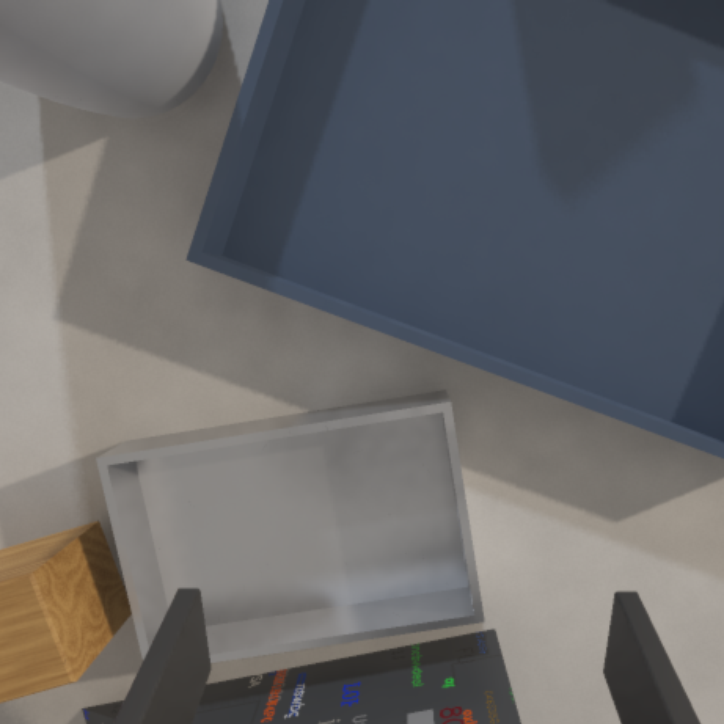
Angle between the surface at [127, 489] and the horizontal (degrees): 90°
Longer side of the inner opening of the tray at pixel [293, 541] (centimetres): 10 cm
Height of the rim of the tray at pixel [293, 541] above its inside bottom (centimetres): 2 cm
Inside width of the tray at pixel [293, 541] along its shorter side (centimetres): 7 cm
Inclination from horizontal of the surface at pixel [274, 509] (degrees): 0°
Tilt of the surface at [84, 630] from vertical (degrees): 0°
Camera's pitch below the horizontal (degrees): 83°
